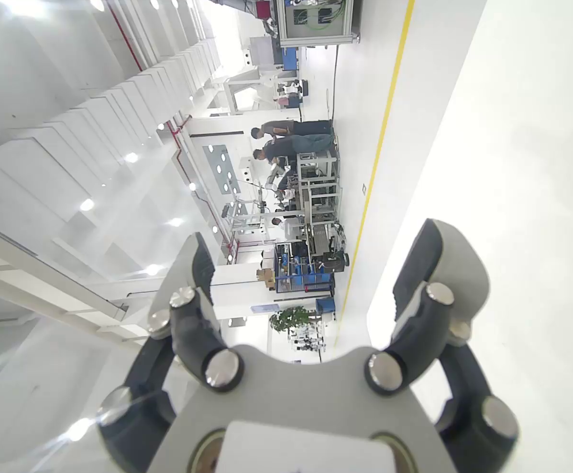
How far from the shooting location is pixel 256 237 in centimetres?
765.0

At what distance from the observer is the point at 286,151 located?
3987 millimetres

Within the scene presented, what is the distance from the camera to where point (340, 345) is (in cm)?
517.3

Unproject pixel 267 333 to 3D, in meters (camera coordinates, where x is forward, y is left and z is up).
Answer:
(7.478, 0.573, -3.171)

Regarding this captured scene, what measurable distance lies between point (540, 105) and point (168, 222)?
7.210 meters

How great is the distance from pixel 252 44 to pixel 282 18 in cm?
449.3

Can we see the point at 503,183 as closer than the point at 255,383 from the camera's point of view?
No

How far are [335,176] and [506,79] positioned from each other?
13.805 feet

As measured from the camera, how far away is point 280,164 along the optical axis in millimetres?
4135

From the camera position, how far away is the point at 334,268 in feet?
14.060

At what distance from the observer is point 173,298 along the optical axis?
8.7cm

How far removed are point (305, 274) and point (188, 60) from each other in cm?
579.9

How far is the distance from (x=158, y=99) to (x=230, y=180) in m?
3.240

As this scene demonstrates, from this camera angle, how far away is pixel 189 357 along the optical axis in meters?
0.072

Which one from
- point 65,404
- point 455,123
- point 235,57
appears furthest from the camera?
point 235,57

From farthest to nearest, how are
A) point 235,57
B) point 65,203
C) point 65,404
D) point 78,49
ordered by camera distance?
point 235,57 → point 65,404 → point 78,49 → point 65,203

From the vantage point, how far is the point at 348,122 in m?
3.091

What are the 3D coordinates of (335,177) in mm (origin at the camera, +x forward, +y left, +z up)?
(4148, -997, 1211)

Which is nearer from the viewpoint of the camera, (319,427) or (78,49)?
(319,427)

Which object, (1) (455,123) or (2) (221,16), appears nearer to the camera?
(1) (455,123)

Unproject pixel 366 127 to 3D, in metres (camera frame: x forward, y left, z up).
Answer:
(2.417, -0.983, 1.338)

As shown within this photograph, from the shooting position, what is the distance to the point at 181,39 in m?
5.280

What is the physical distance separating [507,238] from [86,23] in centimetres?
649.7
